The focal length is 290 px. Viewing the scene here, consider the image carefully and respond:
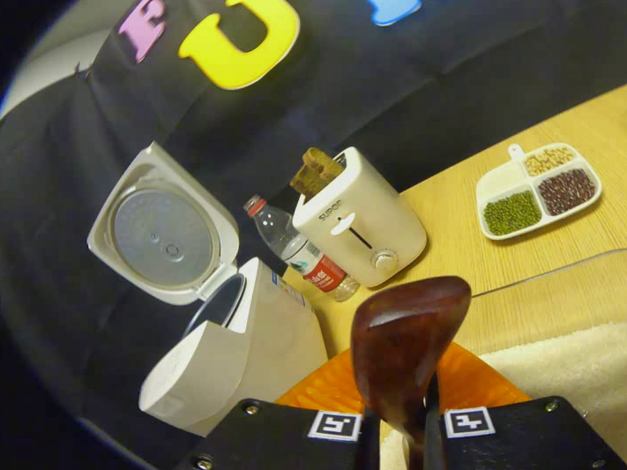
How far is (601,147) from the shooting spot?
0.212 meters

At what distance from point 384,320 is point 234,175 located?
74.7cm

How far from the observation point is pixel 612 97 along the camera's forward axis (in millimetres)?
226

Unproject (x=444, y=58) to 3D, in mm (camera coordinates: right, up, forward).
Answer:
(221, 387, 401)

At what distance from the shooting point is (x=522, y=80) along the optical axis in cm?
35.5

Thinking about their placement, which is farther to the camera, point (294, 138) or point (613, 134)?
point (294, 138)

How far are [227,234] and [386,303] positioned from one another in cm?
37.2

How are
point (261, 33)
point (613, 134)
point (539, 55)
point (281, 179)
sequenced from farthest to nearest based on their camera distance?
point (281, 179)
point (261, 33)
point (539, 55)
point (613, 134)

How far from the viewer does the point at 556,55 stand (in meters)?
0.283

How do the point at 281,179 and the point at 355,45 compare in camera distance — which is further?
the point at 281,179

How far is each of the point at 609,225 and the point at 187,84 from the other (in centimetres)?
92.1

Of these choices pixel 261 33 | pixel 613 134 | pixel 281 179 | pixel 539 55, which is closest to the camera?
pixel 613 134

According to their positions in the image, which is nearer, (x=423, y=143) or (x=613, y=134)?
(x=613, y=134)

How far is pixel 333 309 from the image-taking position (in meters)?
0.452

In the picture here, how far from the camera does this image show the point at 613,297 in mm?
119

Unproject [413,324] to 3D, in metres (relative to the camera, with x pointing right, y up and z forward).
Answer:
(0.023, -0.025, 0.063)

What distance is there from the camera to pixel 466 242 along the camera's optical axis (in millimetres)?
325

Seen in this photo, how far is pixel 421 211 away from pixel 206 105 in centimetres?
62.0

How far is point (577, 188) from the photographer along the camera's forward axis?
210mm

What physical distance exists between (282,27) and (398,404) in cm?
69.9

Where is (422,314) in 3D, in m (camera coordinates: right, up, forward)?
(0.025, -0.022, 0.063)

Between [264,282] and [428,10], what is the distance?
0.609 metres

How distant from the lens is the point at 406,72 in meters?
0.450
